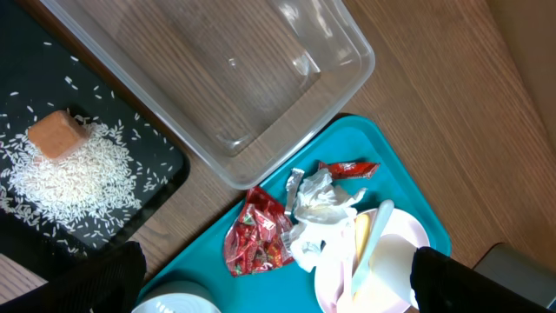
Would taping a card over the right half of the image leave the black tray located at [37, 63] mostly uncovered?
yes
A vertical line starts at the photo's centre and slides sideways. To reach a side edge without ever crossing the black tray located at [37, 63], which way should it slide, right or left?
right
